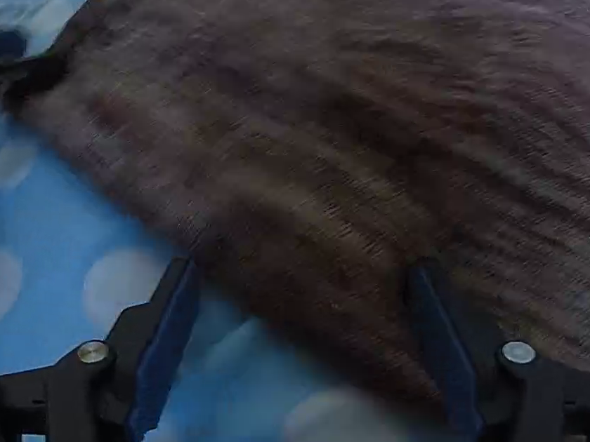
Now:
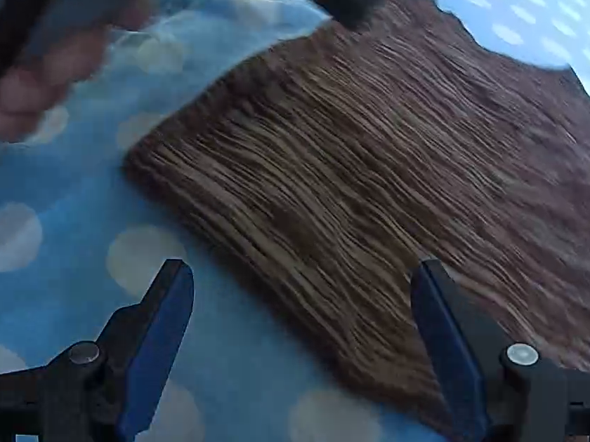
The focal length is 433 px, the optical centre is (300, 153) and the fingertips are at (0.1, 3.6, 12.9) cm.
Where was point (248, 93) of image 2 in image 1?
[92, 28]
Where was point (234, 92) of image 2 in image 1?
[80, 31]
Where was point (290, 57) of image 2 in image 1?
out of view
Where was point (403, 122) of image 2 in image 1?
[240, 5]
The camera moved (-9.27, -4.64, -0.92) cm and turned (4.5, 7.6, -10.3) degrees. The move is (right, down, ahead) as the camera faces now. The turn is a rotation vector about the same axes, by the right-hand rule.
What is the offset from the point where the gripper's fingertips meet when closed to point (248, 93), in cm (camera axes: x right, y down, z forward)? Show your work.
Same point in image 1: (92, 28)
Lens distortion: too large to triangulate
Depth by eye ≈ 18.7 cm
Right of the camera = (x - centre x) * depth / focal length = (248 - 300) * 18.7 / 433 = -2.2 cm
Down from the camera = (y - centre y) * depth / focal length = (93 - 153) * 18.7 / 433 = -2.6 cm
Offset = (right, down, depth) - fingertips = (-2.2, -2.6, 18.7) - (0.1, 3.6, 12.9) = (-2.3, -6.2, 5.8) cm
Is that point where the fingertips would close? no
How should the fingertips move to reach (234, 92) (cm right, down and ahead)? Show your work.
Same point in image 1: (80, 31)
Lens distortion: too large to triangulate
Depth by eye ≈ 18.6 cm
Right of the camera = (x - centre x) * depth / focal length = (234 - 300) * 18.6 / 433 = -2.8 cm
Down from the camera = (y - centre y) * depth / focal length = (92 - 153) * 18.6 / 433 = -2.6 cm
Offset = (right, down, depth) - fingertips = (-2.8, -2.6, 18.6) - (0.1, 3.6, 12.9) = (-2.9, -6.2, 5.7) cm
Is that point where the fingertips would close? no
